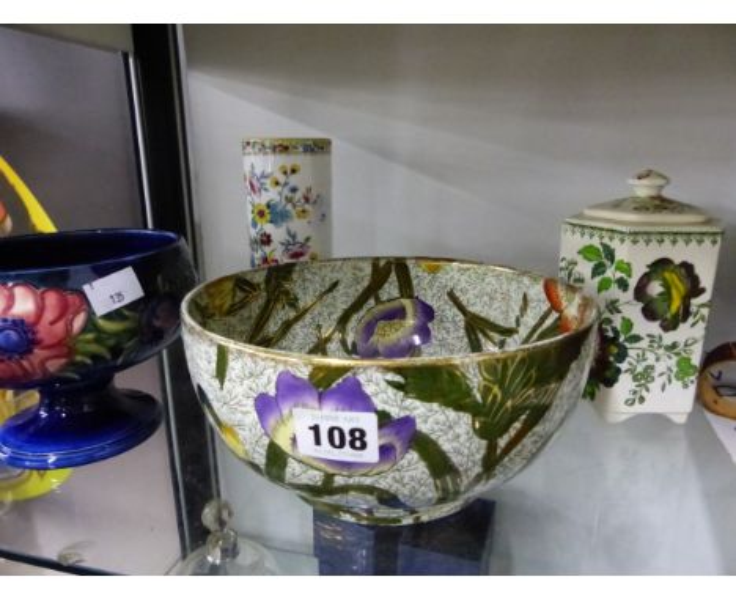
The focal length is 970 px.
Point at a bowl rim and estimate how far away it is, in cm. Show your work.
Location: (382, 359)
Opposite edges: (181, 328), (599, 315)
Size in the image = sqrt((599 - 181)^2 + (328 - 315)^2) = 418 px
True size ≈ 21.3 cm
Depth = focal length * true size / size in the image = 970 * 21.3 / 418 = 49.4 cm
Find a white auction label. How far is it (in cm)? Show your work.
Location: (337, 435)
Opposite edges: (294, 427), (378, 442)
Size in the image = sqrt((378 - 294)^2 + (442 - 427)^2) = 85 px
True size ≈ 4.4 cm
Depth = focal length * true size / size in the image = 970 * 4.4 / 85 = 50.2 cm
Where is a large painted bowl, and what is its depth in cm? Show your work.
Location: (387, 378)
Opposite edges: (192, 375), (582, 378)
Size in the image = sqrt((582 - 192)^2 + (378 - 375)^2) = 390 px
True size ≈ 21.4 cm
Depth = focal length * true size / size in the image = 970 * 21.4 / 390 = 53.2 cm
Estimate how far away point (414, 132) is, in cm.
88.9
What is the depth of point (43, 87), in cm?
88.5
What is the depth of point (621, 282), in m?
0.69
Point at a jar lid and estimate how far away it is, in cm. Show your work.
Location: (648, 205)
Opposite edges: (588, 206), (710, 217)
Size in the image = sqrt((710 - 588)^2 + (217 - 206)^2) = 122 px
True size ≈ 8.7 cm
Depth = focal length * true size / size in the image = 970 * 8.7 / 122 = 69.2 cm
